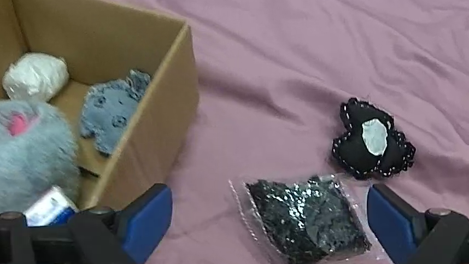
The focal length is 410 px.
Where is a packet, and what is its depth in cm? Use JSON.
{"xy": [304, 221], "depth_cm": 22.9}
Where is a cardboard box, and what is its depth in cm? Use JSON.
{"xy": [162, 106], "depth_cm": 21.1}
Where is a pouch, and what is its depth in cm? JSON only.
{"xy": [372, 139], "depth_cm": 28.0}
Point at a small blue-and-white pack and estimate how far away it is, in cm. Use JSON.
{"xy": [50, 207], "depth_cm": 18.0}
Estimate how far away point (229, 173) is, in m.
0.273
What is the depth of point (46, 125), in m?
0.213
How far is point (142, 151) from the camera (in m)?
0.198
